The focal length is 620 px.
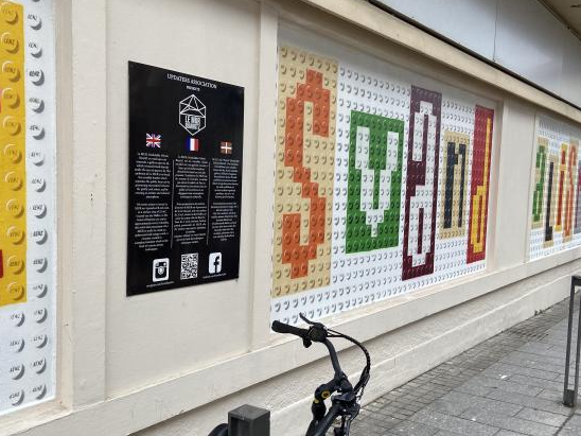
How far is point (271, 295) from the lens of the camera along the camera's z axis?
4.33 m

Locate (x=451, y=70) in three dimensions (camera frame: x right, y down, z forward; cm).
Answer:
(166, -153, 665)

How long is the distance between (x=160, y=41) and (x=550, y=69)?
7.74 m

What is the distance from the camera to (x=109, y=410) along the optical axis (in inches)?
116

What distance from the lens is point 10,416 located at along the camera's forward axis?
103 inches

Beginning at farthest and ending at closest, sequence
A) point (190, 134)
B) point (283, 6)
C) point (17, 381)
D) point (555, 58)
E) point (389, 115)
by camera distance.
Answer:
point (555, 58), point (389, 115), point (283, 6), point (190, 134), point (17, 381)

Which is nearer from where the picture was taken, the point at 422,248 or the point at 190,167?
the point at 190,167

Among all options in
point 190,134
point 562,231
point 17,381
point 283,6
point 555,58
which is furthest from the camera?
point 562,231

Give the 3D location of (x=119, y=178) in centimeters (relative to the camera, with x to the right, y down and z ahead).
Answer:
(-84, -19, 301)

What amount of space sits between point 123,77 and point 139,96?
123mm

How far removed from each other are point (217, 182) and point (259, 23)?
108 centimetres

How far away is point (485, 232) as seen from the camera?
26.7 feet

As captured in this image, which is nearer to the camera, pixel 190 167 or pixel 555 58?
pixel 190 167

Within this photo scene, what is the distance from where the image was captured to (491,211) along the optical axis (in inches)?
324

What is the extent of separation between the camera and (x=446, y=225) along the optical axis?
7.03m

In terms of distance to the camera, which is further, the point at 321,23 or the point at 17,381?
the point at 321,23

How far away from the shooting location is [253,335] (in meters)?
4.00

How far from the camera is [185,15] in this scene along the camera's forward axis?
3.37 m

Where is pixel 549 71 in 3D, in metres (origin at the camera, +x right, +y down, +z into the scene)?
(3.75, -2.11, 9.39)

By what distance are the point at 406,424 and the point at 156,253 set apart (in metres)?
2.77

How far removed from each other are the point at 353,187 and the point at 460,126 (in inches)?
97.6

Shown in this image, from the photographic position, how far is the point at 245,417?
172 cm

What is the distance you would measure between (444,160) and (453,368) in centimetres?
223
